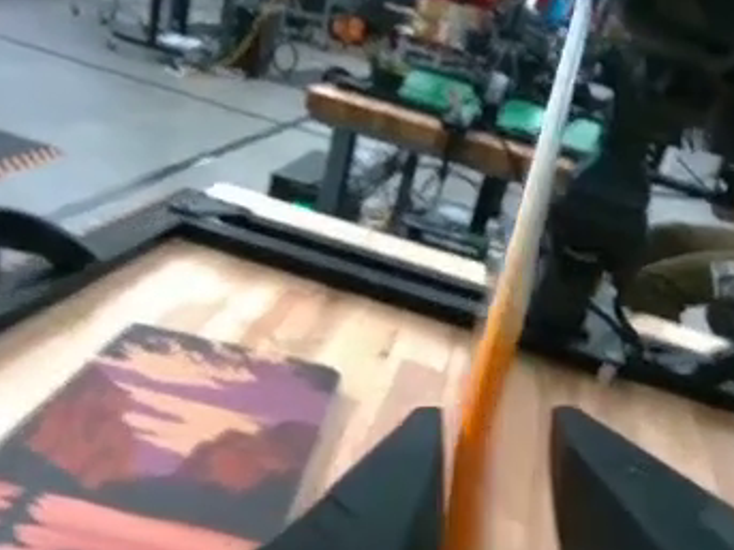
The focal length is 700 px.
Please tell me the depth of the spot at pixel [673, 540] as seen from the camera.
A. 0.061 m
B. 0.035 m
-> A. 0.061 m
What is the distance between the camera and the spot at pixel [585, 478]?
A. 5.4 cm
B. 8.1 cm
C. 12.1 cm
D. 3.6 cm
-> B. 8.1 cm
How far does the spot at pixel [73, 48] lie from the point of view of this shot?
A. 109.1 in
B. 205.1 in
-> B. 205.1 in
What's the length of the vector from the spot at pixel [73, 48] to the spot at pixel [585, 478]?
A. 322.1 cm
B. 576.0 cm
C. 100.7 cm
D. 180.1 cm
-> B. 576.0 cm
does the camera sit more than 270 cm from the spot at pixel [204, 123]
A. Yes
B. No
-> A. Yes
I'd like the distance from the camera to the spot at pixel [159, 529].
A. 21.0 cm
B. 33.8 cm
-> B. 33.8 cm
